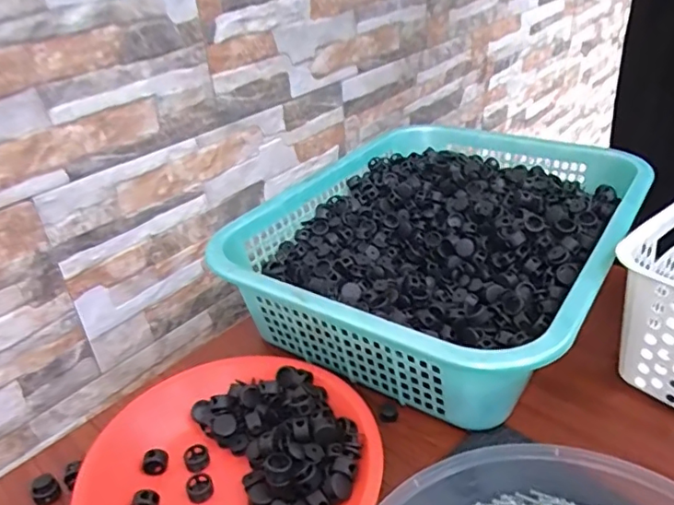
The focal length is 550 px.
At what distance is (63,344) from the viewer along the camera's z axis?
0.518m

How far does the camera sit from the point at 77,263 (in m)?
0.505

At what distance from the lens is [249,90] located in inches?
23.56

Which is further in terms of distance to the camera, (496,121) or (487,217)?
(496,121)

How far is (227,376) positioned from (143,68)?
0.286m

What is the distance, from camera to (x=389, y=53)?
0.772m

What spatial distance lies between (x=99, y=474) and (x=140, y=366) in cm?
23.4

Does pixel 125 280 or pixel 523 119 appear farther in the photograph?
pixel 523 119

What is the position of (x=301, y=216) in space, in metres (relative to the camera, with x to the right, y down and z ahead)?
(-0.036, -0.037, 0.564)

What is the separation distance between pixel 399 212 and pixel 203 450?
30.2 centimetres

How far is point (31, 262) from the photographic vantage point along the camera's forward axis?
47.2cm

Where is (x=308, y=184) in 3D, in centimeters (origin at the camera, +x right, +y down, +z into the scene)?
(-2.9, -7.0, 57.3)

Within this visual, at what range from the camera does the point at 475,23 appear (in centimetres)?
91.4

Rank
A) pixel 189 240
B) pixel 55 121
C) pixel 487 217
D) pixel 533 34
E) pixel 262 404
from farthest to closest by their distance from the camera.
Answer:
pixel 533 34, pixel 189 240, pixel 487 217, pixel 55 121, pixel 262 404

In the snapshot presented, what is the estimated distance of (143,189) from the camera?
1.750 ft

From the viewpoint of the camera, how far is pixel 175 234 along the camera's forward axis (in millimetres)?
580

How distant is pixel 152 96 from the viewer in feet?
1.685

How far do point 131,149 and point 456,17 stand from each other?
58.4 cm

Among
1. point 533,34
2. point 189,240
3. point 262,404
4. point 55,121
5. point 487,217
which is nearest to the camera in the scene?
point 262,404

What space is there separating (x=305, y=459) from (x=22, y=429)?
1.006ft

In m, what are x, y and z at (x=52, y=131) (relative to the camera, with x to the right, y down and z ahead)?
(-0.232, -0.099, 0.452)

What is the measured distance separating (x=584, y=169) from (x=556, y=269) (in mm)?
219

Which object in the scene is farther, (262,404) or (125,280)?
(125,280)
